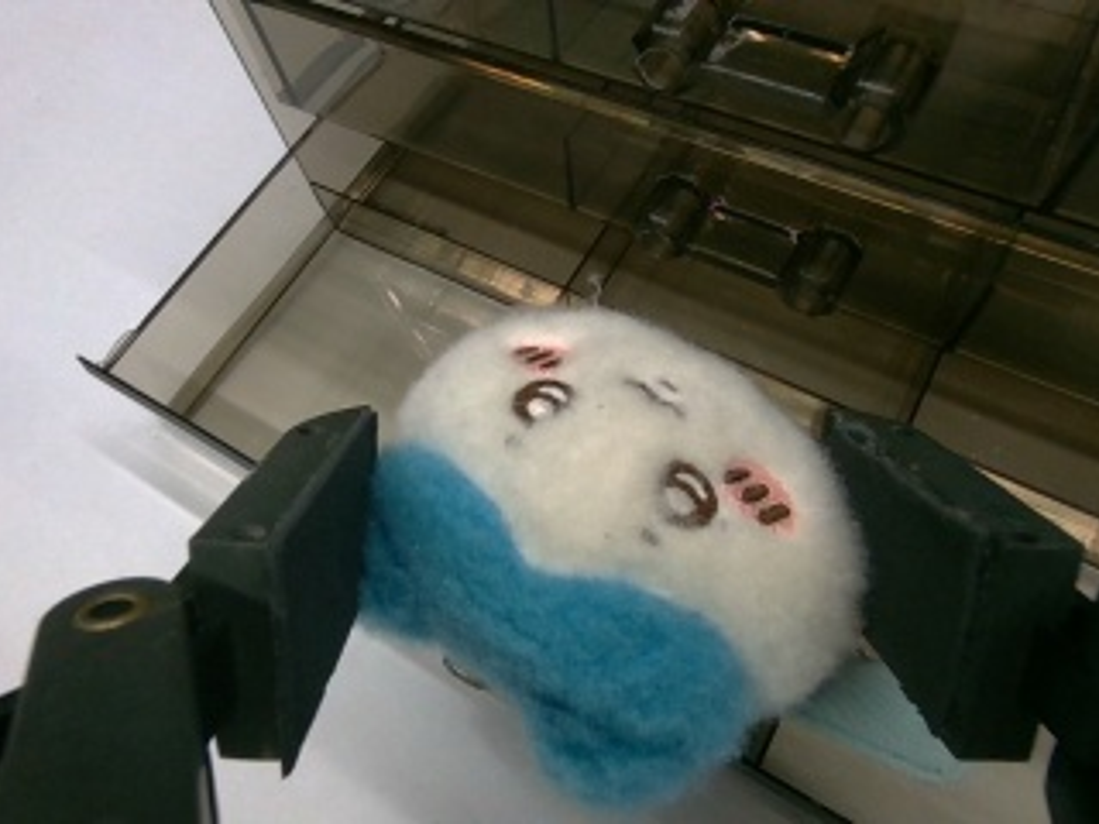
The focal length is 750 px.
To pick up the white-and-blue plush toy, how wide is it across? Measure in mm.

54

